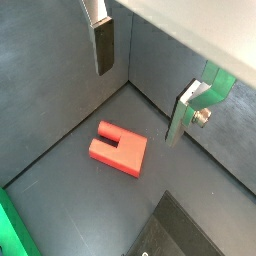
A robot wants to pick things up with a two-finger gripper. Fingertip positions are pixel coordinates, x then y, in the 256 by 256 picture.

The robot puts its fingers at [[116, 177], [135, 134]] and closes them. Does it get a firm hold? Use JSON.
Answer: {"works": true}

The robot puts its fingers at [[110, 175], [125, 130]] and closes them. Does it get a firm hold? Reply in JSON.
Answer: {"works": true}

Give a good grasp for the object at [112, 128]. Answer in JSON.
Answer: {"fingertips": [[118, 180], [128, 130]]}

